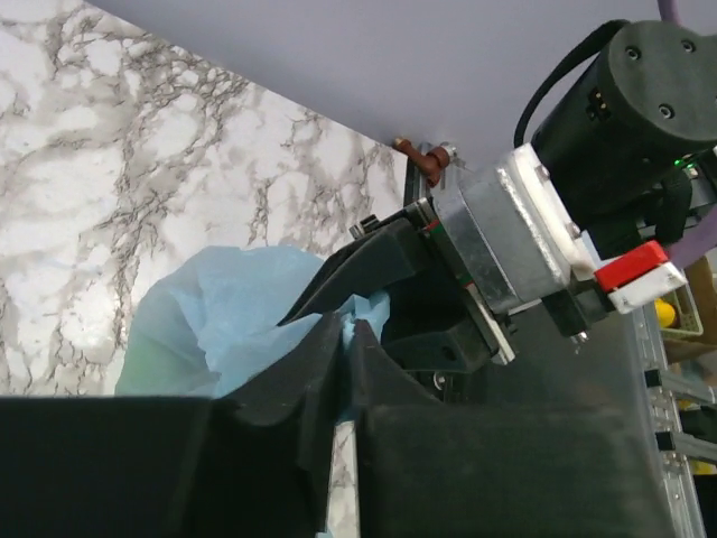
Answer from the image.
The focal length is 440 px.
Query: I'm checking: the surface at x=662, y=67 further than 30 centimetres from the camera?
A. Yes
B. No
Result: B.
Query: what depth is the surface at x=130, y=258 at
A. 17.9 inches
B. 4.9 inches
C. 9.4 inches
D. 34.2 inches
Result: A.
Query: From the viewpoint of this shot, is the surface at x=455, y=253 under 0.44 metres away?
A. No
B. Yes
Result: B.
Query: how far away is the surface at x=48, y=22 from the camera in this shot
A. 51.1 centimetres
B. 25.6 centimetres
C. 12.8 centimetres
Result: A.
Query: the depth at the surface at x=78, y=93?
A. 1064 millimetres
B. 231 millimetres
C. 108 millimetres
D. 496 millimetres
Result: D.
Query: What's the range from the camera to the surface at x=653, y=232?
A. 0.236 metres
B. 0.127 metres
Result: A.
